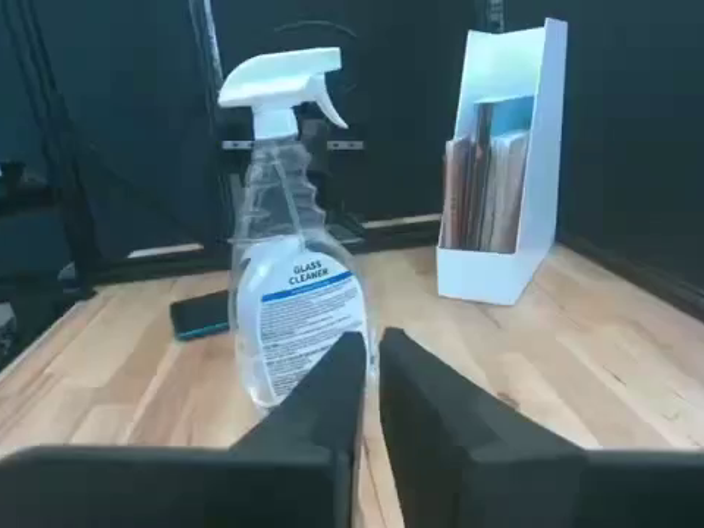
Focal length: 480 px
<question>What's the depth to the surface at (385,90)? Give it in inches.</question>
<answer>32.1 in.</answer>
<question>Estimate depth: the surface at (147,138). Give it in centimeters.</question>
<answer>77.2 cm.</answer>
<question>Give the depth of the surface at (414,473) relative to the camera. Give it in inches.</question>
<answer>3.1 in.</answer>
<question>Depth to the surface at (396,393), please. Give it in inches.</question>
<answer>3.4 in.</answer>
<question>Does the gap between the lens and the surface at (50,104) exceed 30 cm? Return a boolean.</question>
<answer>True</answer>
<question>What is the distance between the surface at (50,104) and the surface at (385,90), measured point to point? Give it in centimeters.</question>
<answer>51.7 cm.</answer>
